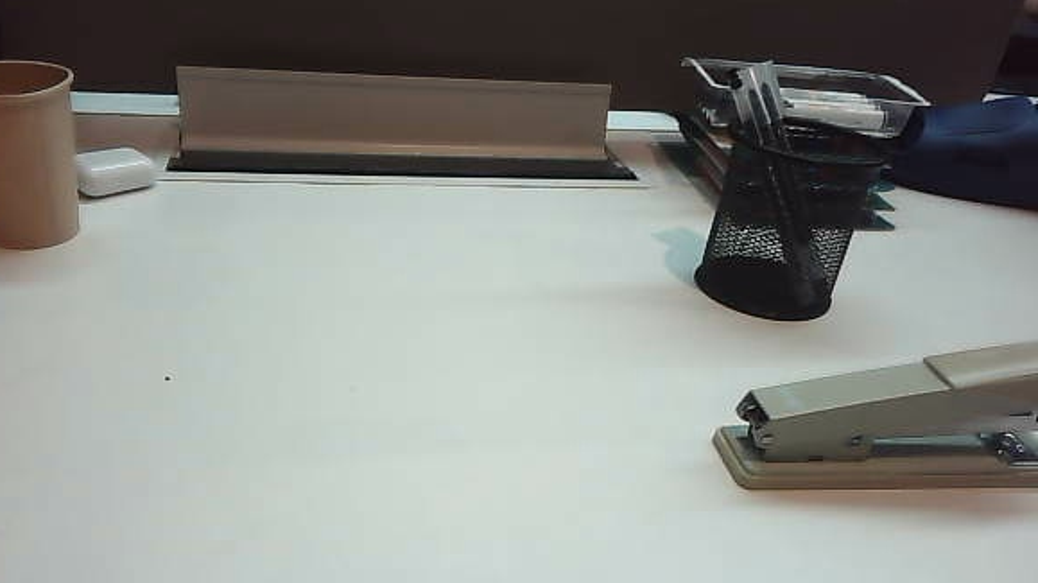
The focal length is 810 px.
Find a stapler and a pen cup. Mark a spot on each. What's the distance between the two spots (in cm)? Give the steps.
Stapler: pixel (949, 420), depth ≈ 35.0 cm
Pen cup: pixel (789, 208), depth ≈ 46.3 cm
Difference across the image ≈ 11.2 cm
Depth difference = 46.3 − 35.0 = 11.3 cm
Total distance = √(difference across the image² + depth difference²) = √(11.2² + 11.3²) = 15.9 cm
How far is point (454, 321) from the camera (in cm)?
45.6
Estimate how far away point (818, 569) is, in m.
0.314
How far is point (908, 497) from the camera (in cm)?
35.5
